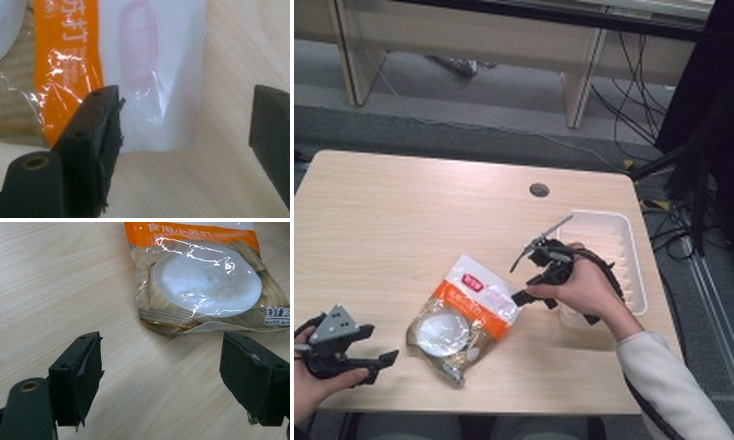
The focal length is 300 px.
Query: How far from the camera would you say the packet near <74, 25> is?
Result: About 15.5 centimetres
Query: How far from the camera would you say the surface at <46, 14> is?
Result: About 15.9 centimetres
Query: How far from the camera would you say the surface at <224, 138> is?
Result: About 15.7 centimetres
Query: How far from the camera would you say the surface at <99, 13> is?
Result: About 15.2 centimetres
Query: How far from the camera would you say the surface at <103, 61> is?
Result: About 15.1 centimetres
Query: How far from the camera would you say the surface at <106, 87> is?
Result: About 10.3 centimetres
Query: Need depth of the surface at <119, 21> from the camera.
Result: About 14.8 centimetres
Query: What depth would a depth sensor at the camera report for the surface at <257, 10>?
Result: About 15.5 centimetres
